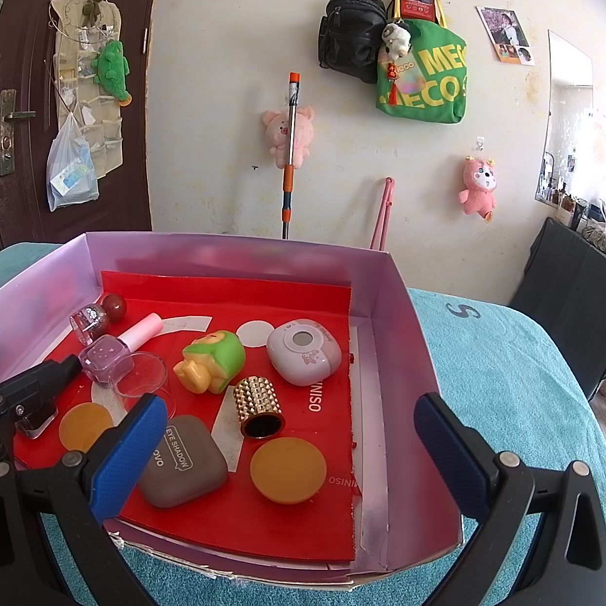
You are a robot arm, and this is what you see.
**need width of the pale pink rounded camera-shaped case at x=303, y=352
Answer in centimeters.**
4.5 centimeters.

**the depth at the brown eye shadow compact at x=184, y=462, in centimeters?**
12.8 centimeters.

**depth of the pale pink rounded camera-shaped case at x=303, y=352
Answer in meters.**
0.193 meters.

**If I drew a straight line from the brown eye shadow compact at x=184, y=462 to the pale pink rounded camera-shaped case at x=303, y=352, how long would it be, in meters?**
0.101 meters.

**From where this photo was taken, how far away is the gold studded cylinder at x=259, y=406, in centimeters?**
15.5 centimeters.

